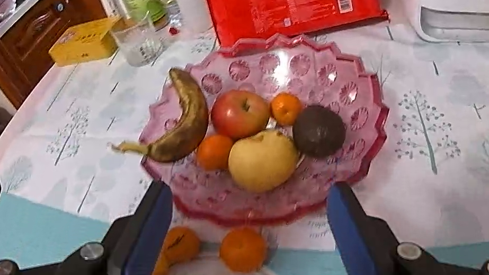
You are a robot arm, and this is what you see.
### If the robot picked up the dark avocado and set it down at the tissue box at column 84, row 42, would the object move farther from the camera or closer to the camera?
Farther

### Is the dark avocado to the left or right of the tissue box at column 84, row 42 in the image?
Right

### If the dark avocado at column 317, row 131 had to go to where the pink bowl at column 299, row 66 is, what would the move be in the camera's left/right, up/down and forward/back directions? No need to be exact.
Left 0 centimetres, up 8 centimetres, forward 11 centimetres

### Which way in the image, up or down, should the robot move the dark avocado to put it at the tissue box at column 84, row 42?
Up

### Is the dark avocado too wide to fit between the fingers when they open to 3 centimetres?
Yes

